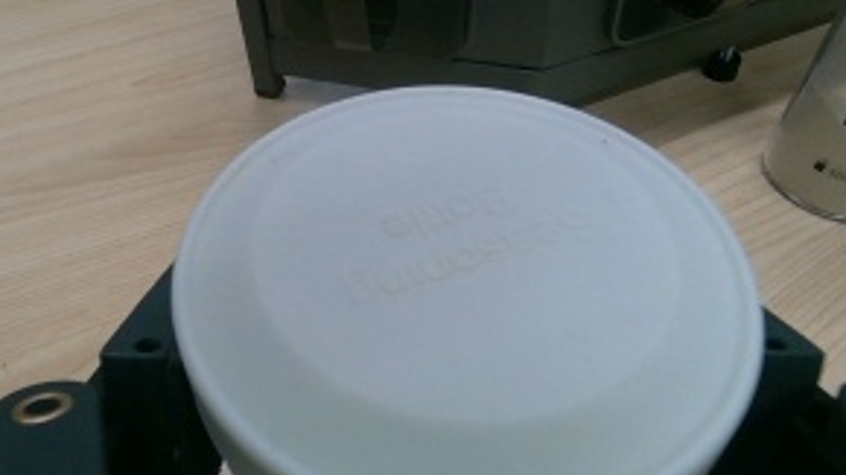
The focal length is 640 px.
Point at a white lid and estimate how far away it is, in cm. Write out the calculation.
Position in the image: (468, 322)
Edge pixels: (186, 358), (752, 274)
Apparent size = √((752 − 186)² + (358 − 274)²) = 572 px
Actual size ≈ 6.2 cm
Depth = focal length × actual size / apparent size = 640 × 6.2 / 572 = 6.9 cm
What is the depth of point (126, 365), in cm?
7.2
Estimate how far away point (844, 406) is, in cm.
6.6
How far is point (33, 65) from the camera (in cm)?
39.6
